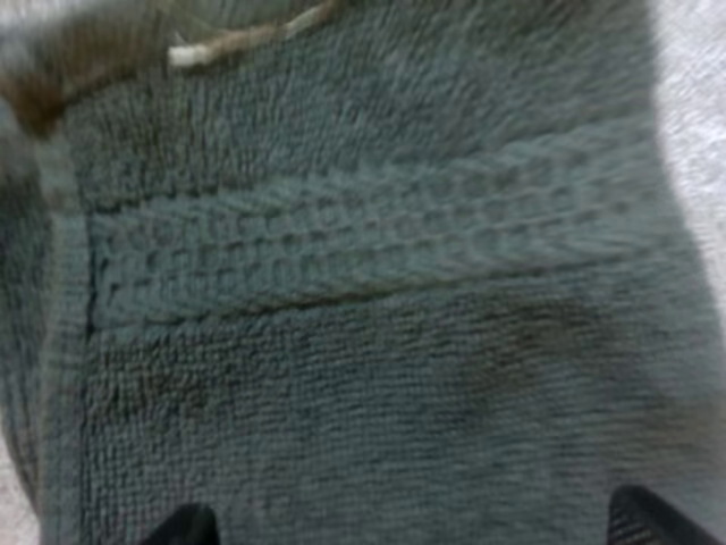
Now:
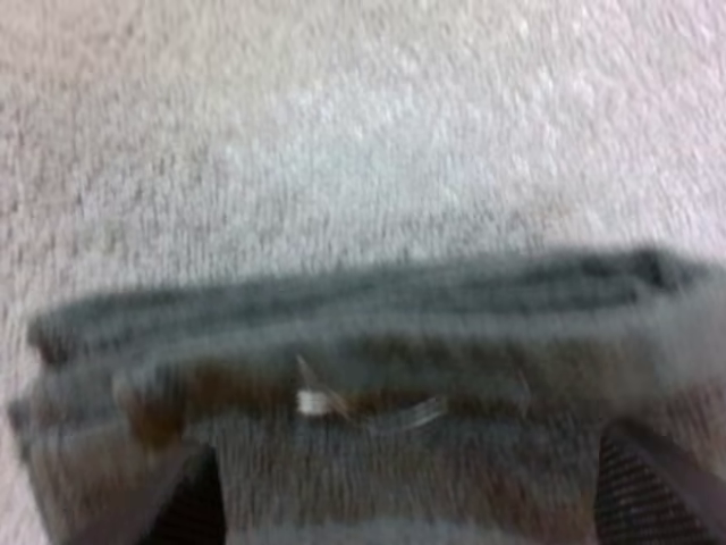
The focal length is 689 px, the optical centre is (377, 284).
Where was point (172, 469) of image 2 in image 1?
on the gripper
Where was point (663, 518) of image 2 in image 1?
on the gripper
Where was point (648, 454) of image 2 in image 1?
on the gripper
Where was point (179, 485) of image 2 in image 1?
on the gripper
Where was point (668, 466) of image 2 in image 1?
on the gripper
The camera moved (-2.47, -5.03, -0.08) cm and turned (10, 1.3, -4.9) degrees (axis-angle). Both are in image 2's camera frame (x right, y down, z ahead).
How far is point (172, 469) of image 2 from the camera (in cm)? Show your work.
Same point in image 1: it moves with the camera, so can't triangulate
Depth by eye ≈ 9.2 cm
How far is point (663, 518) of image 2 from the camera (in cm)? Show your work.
Same point in image 1: it moves with the camera, so can't triangulate
Depth by eye ≈ 7.9 cm
